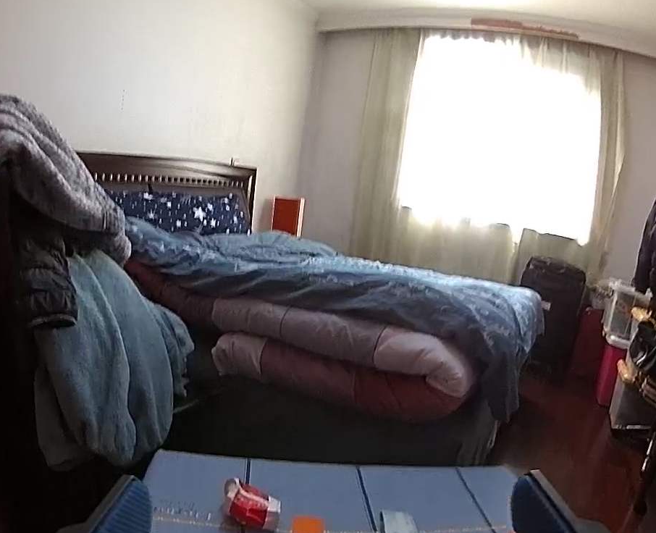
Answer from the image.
- pixel column 581, row 494 z-depth (m): 1.35
- depth reading for pixel column 150, row 41 (m): 2.27
- closest to lens, pixel column 589, row 375 or pixel column 282, row 146: pixel column 589, row 375
- camera depth of pixel column 413, row 119 (m): 3.39
- viewer distance to pixel column 642, row 95 (m): 2.54
